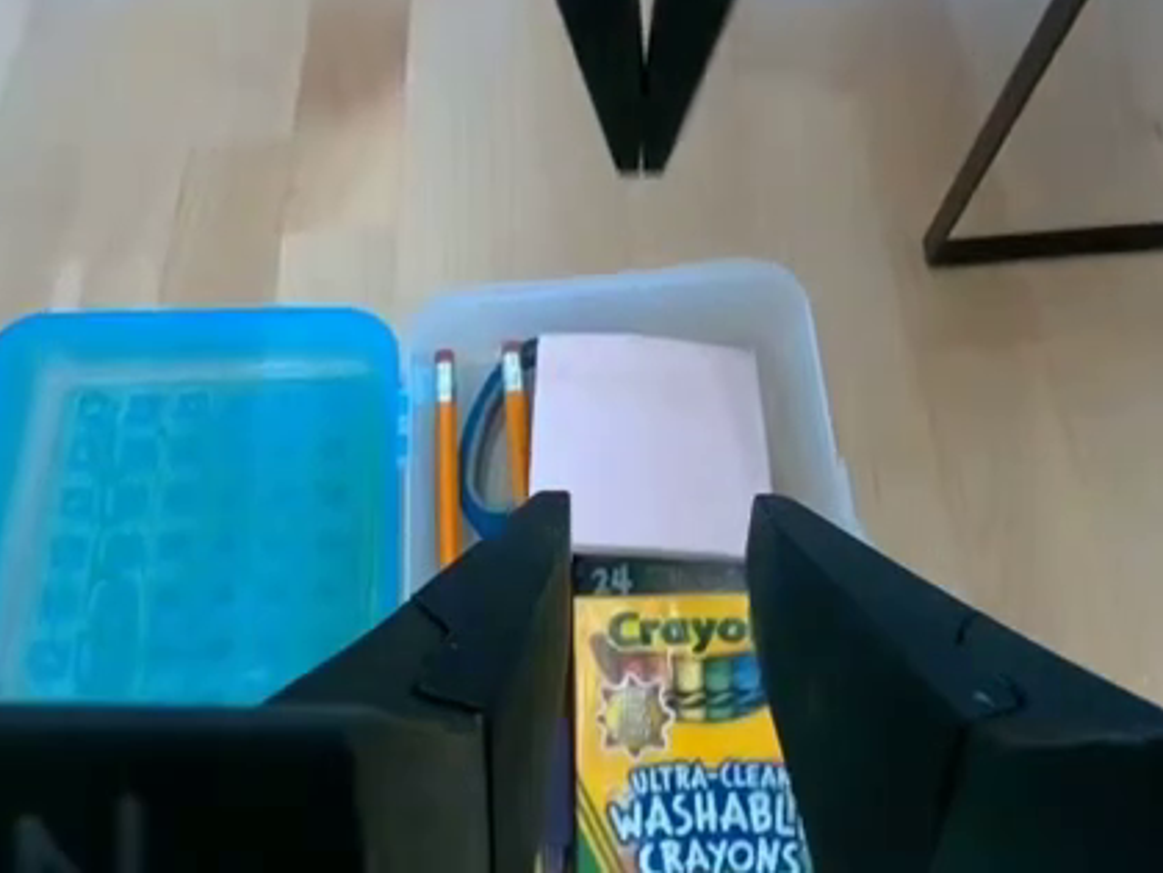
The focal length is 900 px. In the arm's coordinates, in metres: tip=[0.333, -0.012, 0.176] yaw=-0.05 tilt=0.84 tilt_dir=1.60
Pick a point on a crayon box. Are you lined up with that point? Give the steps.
Crayon box: pixel (677, 705)
Spot straight below the gripper: (666, 713)
Error right in the image ~ 0.003 m
Error up in the image ~ 0.002 m
Image right, in the arm's axes = (cos(yaw), sin(yaw)) = (cos(-0.05), sin(-0.05)) = (0.999, -0.050)
Image up, in the arm's axes = (-sin(yaw), cos(yaw)) = (0.050, 0.999)
Move = error right * image right + error up * image up = 0.003 * (0.999, -0.050) + 0.002 * (0.050, 0.999) = (0.003, 0.002) m
Target = tip + move = (0.333, -0.012) + (0.003, 0.002) = (0.336, -0.010) m
Length of the move = sqrt(0.003**2 + 0.002**2) = 0.004 m
Lined up (within 0.02 m)? 0.004 < 0.02, so yes
